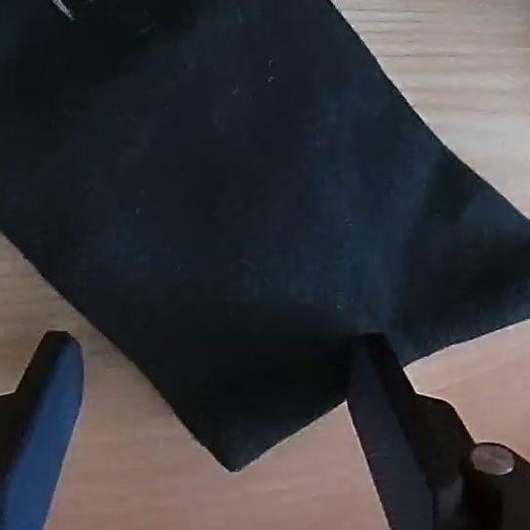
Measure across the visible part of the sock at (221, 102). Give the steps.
Actual span ≈ 8.5 cm
Edges: (39, 273), (330, 0)
Apparent span = √((330 - 39)² + (273 - 0)²) = 399 px
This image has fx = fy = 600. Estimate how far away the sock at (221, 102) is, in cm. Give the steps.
Depth = focal length × actual span / apparent span = 600 × 8.5 / 399 = 12.8 cm
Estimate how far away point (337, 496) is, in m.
0.122
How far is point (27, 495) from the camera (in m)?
0.072
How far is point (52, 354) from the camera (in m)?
0.100
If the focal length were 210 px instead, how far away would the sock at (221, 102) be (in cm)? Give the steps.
Depth = focal length × actual span / apparent span = 210 × 8.5 / 399 = 4.5 cm
